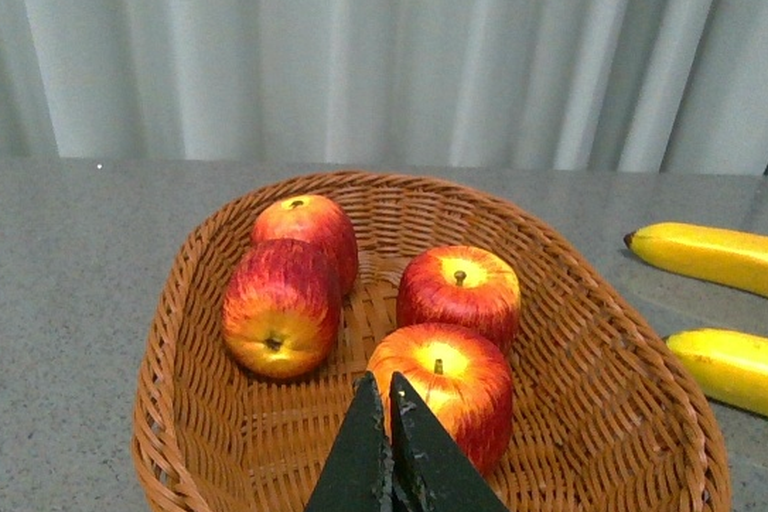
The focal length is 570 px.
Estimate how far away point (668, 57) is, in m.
0.572
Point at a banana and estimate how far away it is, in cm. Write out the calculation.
Position in the image: (719, 255)
Edges: (696, 277), (709, 226)
Span in the image = sqrt((709 - 696)^2 + (277 - 226)^2) = 53 px
Physical span: about 4.0 cm
Depth = focal length * physical span / span in the image = 570 * 4.0 / 53 = 43.0 cm
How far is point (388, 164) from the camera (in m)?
0.662
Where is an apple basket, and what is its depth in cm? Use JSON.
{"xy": [611, 473], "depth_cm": 24.2}
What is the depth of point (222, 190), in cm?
56.8
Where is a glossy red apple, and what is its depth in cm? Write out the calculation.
Position in the image: (454, 283)
Edges: (402, 277), (519, 307)
Span in the image = sqrt((519 - 402)^2 + (307 - 277)^2) = 121 px
Physical span: about 6.2 cm
Depth = focal length * physical span / span in the image = 570 * 6.2 / 121 = 29.2 cm
